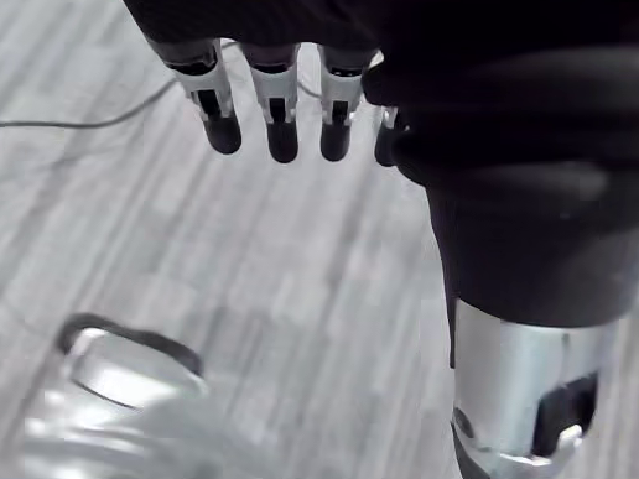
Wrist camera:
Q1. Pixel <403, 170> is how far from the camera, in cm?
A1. 7.7 centimeters

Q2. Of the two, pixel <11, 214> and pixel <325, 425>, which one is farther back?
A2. Pixel <325, 425>

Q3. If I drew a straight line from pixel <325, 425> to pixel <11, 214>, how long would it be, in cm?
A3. 59.1 centimeters

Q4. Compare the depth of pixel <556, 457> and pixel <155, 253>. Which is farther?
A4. Pixel <155, 253>

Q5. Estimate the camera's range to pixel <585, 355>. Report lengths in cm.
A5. 6.6 centimeters

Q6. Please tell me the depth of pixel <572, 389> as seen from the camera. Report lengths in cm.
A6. 6.9 centimeters

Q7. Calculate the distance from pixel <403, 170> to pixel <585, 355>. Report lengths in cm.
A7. 4.7 centimeters

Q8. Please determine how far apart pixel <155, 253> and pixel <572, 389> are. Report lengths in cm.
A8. 60.3 centimeters

